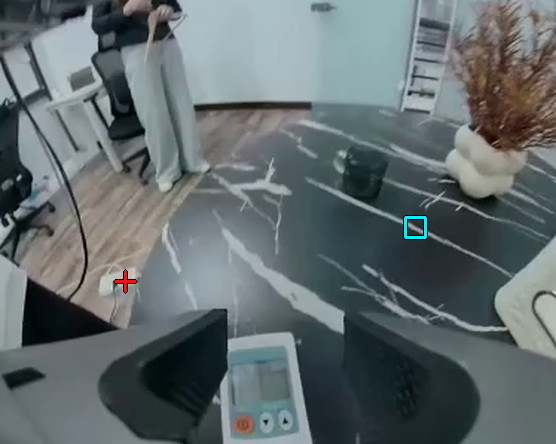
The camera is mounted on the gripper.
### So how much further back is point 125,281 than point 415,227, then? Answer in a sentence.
Along the optical axis, point 125,281 lies beyond point 415,227 by 32.3 inches.

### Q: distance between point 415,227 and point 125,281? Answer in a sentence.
The distance separating point 415,227 and point 125,281 is roughly 51.8 inches.

